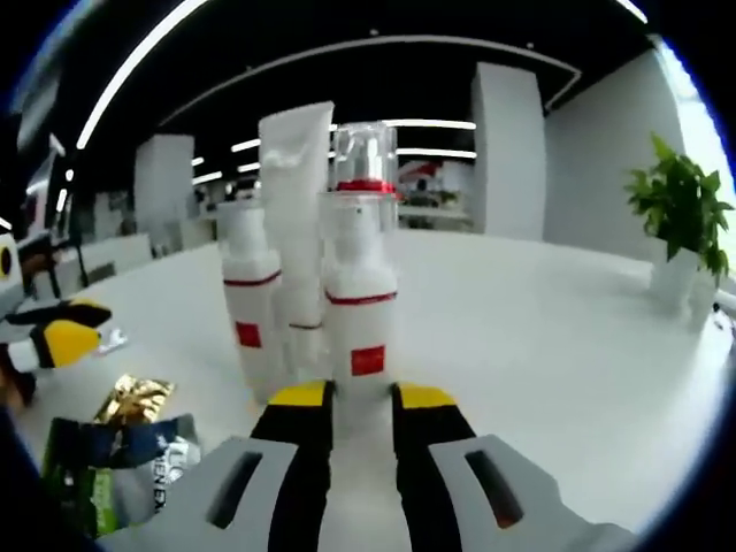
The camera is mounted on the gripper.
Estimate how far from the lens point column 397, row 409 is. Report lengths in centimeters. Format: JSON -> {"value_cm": 8.6}
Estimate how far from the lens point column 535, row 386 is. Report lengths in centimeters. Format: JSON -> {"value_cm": 13.6}
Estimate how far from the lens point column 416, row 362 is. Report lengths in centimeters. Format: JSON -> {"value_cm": 18.1}
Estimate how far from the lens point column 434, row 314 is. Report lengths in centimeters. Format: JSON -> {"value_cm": 26.0}
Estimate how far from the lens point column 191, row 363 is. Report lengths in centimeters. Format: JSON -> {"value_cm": 16.0}
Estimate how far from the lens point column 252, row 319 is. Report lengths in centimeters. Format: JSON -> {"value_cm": 11.6}
